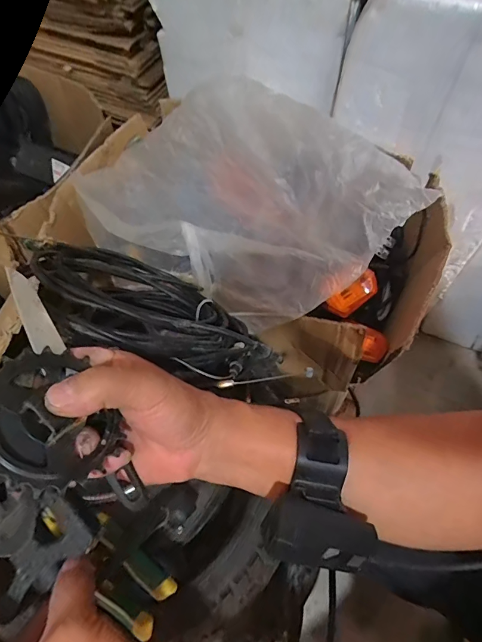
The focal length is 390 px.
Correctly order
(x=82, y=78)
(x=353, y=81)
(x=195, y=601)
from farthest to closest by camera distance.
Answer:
1. (x=82, y=78)
2. (x=353, y=81)
3. (x=195, y=601)

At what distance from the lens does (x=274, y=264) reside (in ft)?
1.494

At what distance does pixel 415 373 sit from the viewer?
924mm

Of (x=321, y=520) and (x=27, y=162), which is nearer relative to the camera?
(x=321, y=520)

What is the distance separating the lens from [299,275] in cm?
44.4

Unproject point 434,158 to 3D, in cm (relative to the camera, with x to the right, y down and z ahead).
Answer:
(28.6, -24.1, 57.9)

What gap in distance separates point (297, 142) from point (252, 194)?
89mm

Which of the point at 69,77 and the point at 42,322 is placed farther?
the point at 69,77

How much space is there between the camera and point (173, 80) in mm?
628

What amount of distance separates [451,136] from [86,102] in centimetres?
63.3

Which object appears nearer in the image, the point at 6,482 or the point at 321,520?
the point at 6,482

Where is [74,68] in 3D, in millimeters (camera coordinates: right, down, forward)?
(-297, -452, 700)

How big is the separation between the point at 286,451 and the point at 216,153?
1.339ft

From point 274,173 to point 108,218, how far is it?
0.228 metres

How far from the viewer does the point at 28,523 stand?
20.1 centimetres

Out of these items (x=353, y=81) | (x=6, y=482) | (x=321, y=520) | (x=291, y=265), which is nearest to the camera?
(x=6, y=482)

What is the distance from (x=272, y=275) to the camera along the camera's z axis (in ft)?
1.503

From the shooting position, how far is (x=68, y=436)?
0.750 ft

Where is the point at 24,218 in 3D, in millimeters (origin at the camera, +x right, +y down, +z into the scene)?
(-323, -154, 586)

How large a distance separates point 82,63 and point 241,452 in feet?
2.422

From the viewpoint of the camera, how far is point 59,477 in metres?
0.219

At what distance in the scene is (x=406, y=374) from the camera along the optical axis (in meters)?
0.917

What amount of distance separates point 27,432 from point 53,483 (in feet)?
0.106
